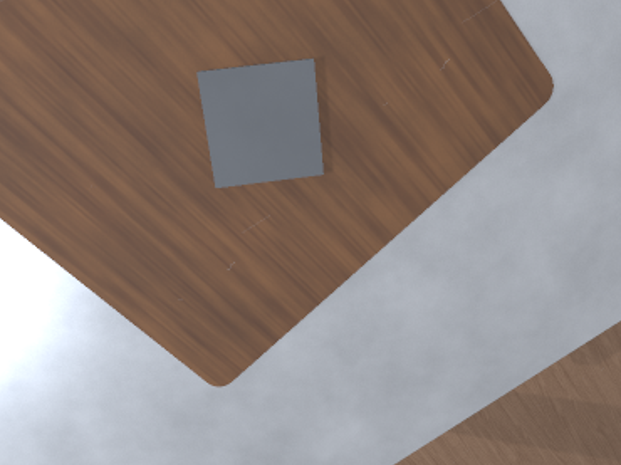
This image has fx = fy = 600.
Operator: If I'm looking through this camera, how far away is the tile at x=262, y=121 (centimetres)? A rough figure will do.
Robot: 34
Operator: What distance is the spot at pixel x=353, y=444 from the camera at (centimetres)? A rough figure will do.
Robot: 43
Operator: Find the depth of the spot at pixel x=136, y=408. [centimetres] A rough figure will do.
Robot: 40
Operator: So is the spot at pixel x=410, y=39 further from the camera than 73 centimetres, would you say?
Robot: no
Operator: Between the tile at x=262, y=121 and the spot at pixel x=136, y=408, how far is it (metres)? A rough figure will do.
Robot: 0.21
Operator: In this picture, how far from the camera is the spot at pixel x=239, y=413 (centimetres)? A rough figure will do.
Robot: 41
